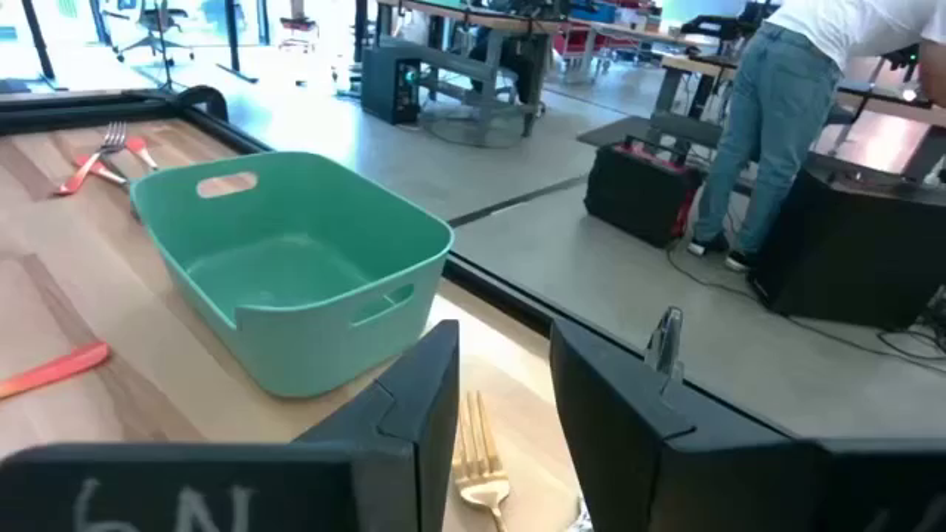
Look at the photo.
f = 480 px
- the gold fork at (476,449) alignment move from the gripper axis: 0.007 m to the left / 0.131 m down
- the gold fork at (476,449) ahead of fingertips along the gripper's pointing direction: 0.113 m
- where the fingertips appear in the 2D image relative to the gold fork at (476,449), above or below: above
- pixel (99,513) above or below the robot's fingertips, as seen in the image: below
